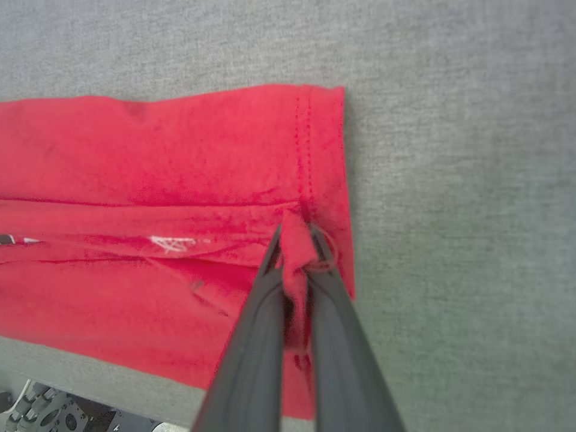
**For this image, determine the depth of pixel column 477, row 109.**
97mm

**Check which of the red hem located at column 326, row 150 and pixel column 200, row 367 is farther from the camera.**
pixel column 200, row 367

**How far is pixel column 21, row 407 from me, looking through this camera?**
405mm

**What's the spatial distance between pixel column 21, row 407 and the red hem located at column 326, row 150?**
576mm

